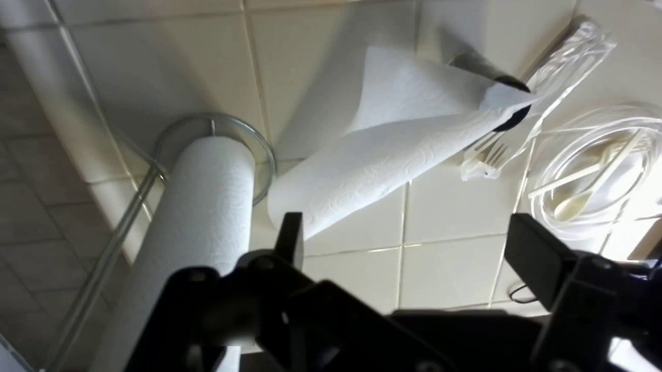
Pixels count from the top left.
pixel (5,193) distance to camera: 58.5 in
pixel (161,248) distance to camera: 10.8 in
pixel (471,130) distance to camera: 11.7 in
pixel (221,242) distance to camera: 11.2 in
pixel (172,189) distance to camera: 13.3 in
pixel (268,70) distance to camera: 14.3 in
